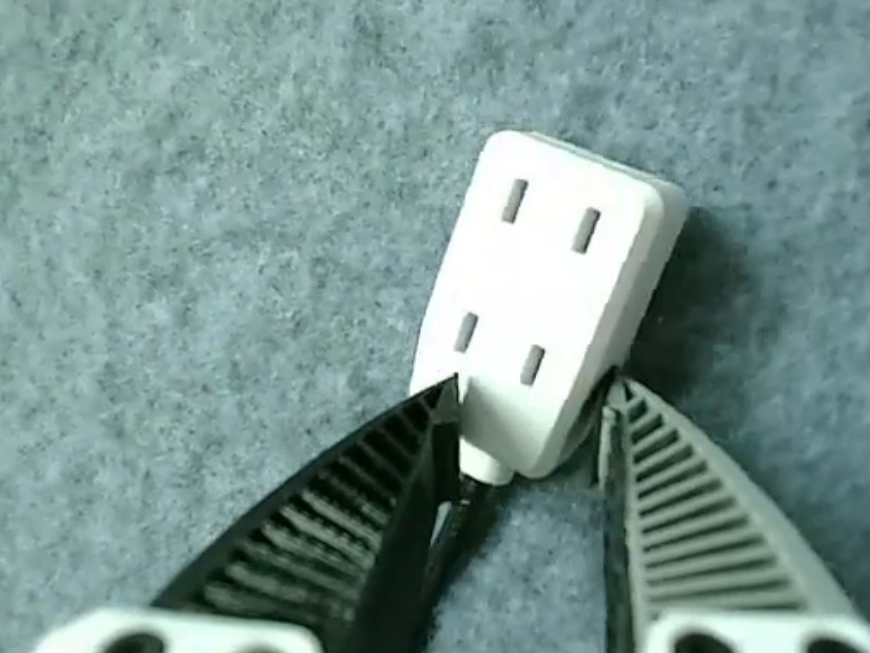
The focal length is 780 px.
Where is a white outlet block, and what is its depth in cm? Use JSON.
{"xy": [553, 281], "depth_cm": 11.8}
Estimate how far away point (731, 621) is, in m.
0.076
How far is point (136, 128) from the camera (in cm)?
15.8
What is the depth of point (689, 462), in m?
0.103
